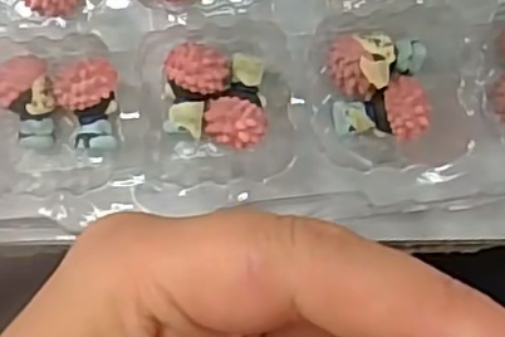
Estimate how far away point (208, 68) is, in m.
0.231
